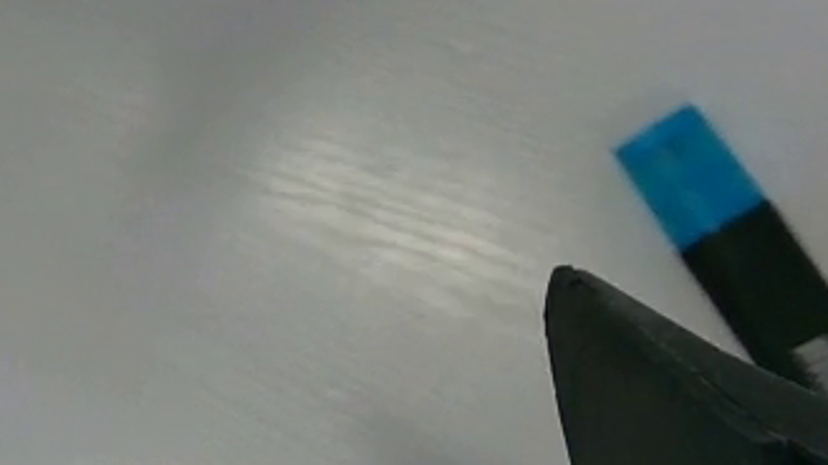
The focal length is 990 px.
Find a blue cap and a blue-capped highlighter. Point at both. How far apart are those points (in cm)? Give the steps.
Blue cap: pixel (675, 160), depth ≈ 26.1 cm
Blue-capped highlighter: pixel (733, 236), depth ≈ 25.1 cm
Offset in the image plane ≈ 2.2 cm
Depth offset = 26.1 - 25.1 = 1.0 cm
Distance = √(offset in the image plane² + depth offset²) = √(2.2² + 1.0²) = 2.4 cm
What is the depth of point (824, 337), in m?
0.24
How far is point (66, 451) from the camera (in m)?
0.32
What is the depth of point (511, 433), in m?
0.27
